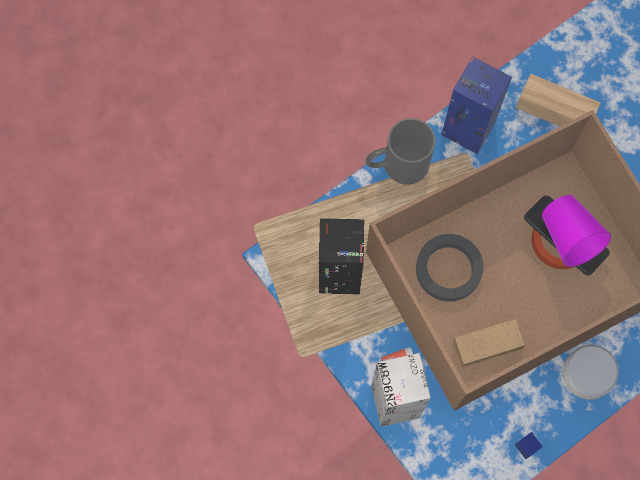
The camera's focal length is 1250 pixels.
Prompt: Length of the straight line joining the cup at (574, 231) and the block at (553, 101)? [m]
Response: 0.26

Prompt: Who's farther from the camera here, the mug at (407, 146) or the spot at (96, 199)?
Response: spot at (96, 199)

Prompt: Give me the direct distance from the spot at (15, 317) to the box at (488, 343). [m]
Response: 1.32

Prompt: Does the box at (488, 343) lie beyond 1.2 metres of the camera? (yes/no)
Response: Yes.

